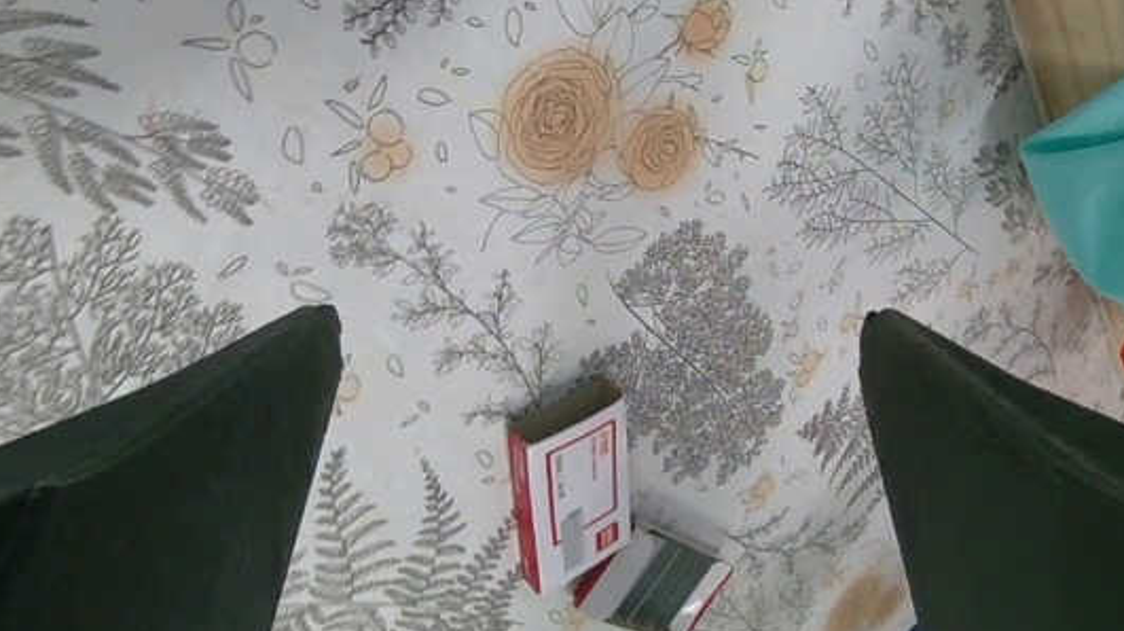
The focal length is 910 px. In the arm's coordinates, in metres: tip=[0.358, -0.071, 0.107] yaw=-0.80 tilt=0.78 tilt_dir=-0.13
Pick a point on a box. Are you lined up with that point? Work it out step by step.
Box: at (568, 439)
Spot straight below the gripper: (357, 156)
Offset right in the picture: about 0.052 m
Offset up in the picture: about -0.102 m
Picture right, in the arm's axes = (cos(yaw), sin(yaw)) = (cos(-0.80), sin(-0.80)) = (0.697, -0.717)
Picture up, in the arm's axes = (-sin(yaw), cos(yaw)) = (0.717, 0.697)
Move = offset right * picture right + offset up * picture up = 0.052 * (0.697, -0.717) + (-0.102) * (0.717, 0.697) = (-0.037, -0.108) m
New position = tip + move = (0.358, -0.071) + (-0.037, -0.108) = (0.321, -0.179) m
Length of the move = sqrt((-0.037)^2 + (-0.108)^2) = 0.114 m
Lined up (within 0.02 m)? 0.114 >= 0.02, so no
